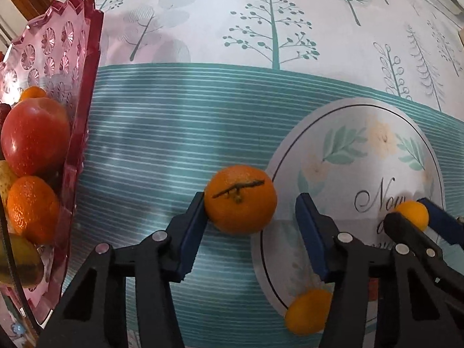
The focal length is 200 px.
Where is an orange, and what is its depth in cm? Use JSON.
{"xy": [240, 194], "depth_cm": 9.7}
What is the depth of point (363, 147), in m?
0.14
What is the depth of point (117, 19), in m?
0.16
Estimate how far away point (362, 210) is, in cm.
12.9
